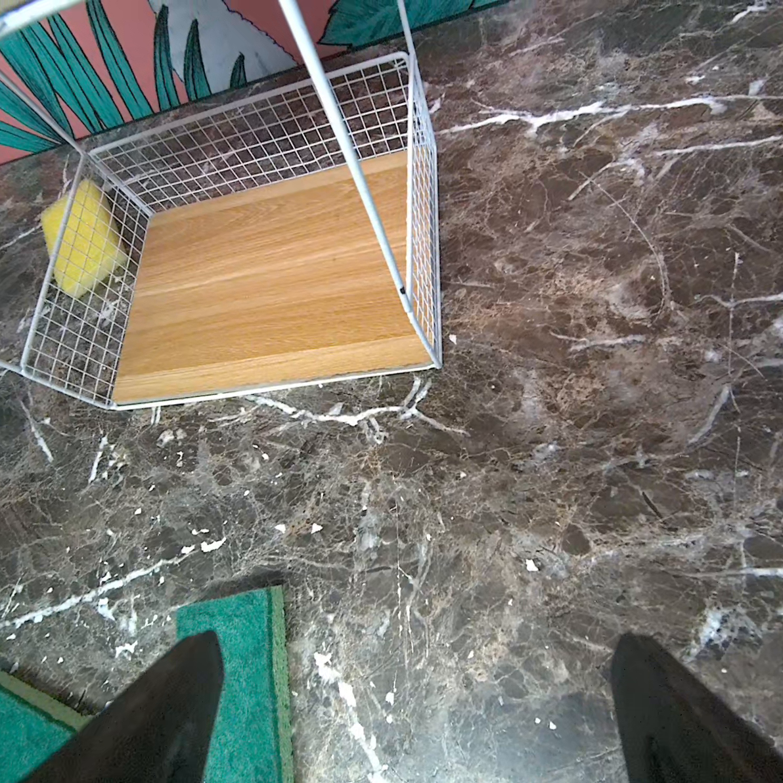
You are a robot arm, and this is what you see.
- vertical aim offset for the green sponge at x=249, y=757, gripper frame: 20.8 cm down
- gripper lateral delta to the green sponge at x=249, y=757: 9.9 cm to the left
